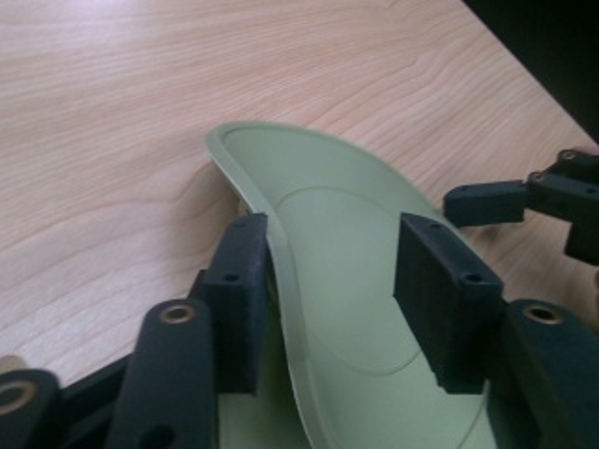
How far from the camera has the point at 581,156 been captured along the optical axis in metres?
0.217

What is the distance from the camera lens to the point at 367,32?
286 mm

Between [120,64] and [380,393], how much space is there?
18.0 cm

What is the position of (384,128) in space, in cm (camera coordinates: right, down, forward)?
(5.1, -5.8, 24.8)

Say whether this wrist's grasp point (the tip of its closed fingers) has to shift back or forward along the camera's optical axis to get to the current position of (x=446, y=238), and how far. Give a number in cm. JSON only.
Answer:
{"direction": "back", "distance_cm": 2.6}

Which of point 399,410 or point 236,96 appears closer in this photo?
point 399,410

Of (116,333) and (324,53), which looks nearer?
(116,333)

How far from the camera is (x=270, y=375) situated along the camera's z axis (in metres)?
0.128

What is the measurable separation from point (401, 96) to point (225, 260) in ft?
0.741

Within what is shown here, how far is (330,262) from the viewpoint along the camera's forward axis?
16.9cm

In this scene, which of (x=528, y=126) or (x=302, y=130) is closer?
(x=302, y=130)

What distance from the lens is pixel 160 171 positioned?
0.170 metres

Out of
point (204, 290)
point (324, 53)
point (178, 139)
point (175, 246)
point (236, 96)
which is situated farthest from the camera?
point (324, 53)

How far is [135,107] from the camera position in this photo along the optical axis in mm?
178

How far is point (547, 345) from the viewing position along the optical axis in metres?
0.060

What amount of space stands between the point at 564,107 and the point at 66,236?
1.469 feet

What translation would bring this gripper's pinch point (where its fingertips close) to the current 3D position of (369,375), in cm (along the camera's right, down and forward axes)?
(1.9, 4.8, 3.6)

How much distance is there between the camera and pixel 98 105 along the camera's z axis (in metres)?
0.171

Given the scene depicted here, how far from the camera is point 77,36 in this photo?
182 millimetres

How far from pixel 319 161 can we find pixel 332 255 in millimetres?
48

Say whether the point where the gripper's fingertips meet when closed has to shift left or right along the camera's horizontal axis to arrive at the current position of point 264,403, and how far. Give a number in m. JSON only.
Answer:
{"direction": "left", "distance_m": 0.017}

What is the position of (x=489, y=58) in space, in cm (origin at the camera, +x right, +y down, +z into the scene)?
(16.3, -14.2, 35.1)

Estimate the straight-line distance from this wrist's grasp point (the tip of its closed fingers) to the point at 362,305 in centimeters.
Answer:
6.2

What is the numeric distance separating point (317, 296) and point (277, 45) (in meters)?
0.157

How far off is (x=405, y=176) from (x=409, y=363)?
11.1cm

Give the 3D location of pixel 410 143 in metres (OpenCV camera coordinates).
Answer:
(0.068, -0.050, 0.252)

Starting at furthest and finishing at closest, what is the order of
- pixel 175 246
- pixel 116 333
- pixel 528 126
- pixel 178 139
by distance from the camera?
1. pixel 528 126
2. pixel 178 139
3. pixel 175 246
4. pixel 116 333
